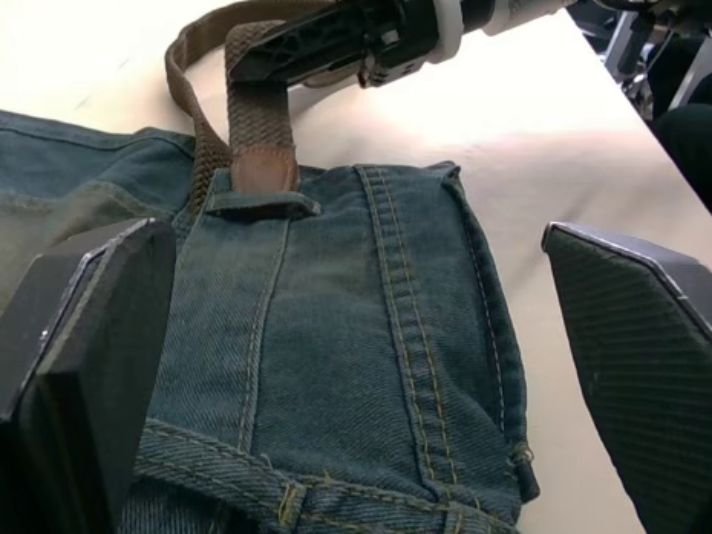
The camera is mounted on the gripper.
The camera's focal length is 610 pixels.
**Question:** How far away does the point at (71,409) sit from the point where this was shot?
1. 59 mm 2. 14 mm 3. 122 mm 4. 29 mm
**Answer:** 1

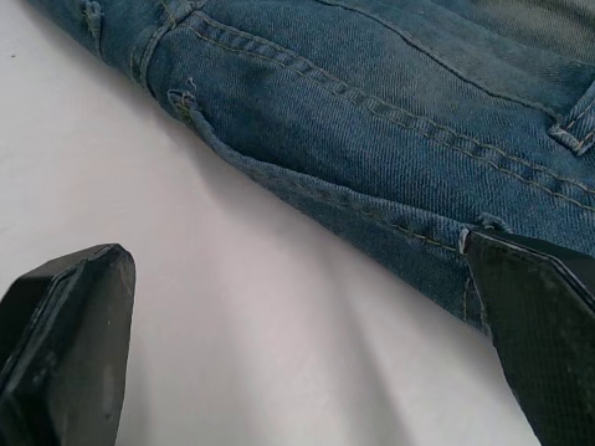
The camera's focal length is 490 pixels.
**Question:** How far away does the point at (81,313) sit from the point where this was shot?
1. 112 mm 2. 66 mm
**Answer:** 2

